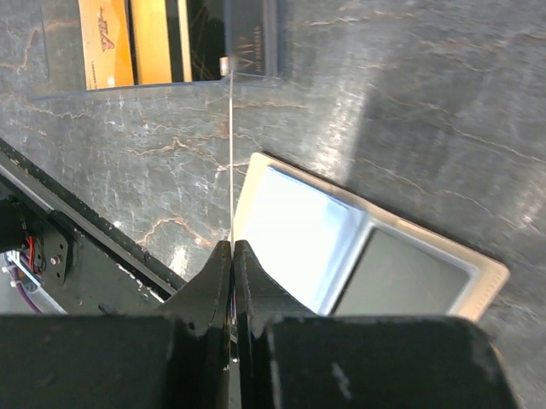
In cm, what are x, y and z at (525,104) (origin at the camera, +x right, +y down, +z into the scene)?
(11.6, -4.7, 18.2)

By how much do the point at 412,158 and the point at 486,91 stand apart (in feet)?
0.150

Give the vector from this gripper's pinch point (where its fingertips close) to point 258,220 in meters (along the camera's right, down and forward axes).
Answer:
(0.005, -0.006, 0.115)

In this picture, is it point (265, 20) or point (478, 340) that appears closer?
point (478, 340)

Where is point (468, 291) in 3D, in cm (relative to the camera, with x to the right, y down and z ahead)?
(10.3, 4.7, 20.6)

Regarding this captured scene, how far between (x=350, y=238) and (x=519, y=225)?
0.274 ft

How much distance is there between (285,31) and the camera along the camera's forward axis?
0.750ft

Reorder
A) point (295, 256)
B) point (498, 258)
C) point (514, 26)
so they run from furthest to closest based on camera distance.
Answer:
point (295, 256)
point (498, 258)
point (514, 26)

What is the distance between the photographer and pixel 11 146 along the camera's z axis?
0.415m

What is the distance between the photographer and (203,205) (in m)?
0.287

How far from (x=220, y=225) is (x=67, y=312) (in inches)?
10.45

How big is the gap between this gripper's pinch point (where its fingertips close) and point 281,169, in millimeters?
109

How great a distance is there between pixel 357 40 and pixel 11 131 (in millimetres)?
409

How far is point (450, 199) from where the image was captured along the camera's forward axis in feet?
0.672

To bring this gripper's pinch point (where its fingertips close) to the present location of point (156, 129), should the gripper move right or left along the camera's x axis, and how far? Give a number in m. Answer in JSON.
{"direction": "left", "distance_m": 0.080}

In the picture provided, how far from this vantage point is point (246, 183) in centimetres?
26.3

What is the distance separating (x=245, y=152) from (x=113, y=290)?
0.218m

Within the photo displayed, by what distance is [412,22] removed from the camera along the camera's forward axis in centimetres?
19.6

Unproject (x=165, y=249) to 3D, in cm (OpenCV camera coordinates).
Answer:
(-9.6, 4.0, 32.0)

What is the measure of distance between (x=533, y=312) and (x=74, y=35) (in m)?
0.398

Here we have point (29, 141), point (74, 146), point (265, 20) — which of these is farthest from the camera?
point (29, 141)

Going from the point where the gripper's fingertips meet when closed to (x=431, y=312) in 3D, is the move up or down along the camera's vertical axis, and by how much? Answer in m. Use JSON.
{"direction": "down", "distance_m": 0.043}

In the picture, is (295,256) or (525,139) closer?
(525,139)

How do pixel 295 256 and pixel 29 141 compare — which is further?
pixel 29 141

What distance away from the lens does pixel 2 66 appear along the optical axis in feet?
1.282

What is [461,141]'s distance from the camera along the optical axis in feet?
0.647

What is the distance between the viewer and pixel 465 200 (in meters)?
0.202
